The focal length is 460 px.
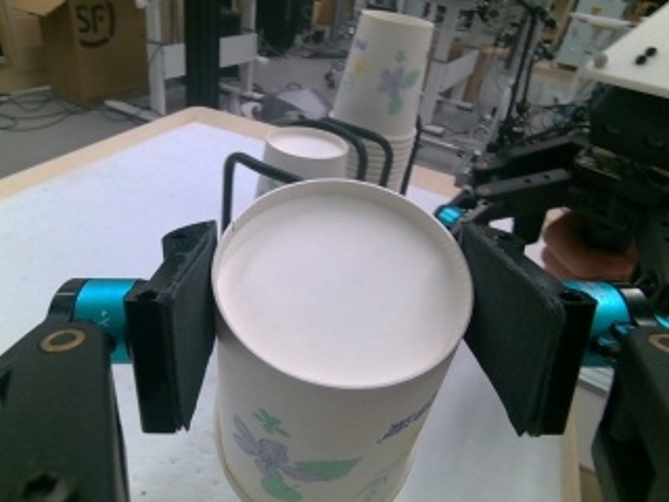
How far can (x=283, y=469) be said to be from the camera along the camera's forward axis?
0.302ft

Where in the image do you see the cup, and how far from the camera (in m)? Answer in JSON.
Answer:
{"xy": [339, 314], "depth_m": 0.086}

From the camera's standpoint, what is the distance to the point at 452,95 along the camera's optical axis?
3.216 metres

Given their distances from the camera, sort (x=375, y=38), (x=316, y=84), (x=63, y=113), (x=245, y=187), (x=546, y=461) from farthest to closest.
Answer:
1. (x=316, y=84)
2. (x=63, y=113)
3. (x=245, y=187)
4. (x=375, y=38)
5. (x=546, y=461)

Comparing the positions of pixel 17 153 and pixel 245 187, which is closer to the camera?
pixel 245 187

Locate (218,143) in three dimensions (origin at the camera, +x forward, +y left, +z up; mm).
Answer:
(597, 156, 144)

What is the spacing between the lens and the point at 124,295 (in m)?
0.072

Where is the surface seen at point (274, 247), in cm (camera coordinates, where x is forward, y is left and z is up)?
(9.3, 1.2, 0.1)

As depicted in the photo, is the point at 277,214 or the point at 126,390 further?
the point at 126,390

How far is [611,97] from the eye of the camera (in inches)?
8.58

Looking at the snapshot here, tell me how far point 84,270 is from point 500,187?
309 mm

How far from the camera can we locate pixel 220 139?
0.611 metres

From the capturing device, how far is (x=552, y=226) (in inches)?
10.90

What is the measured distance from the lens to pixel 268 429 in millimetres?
86

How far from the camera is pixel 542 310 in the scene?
7.6cm

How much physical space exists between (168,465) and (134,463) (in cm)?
1.8

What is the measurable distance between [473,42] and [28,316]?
3278 mm
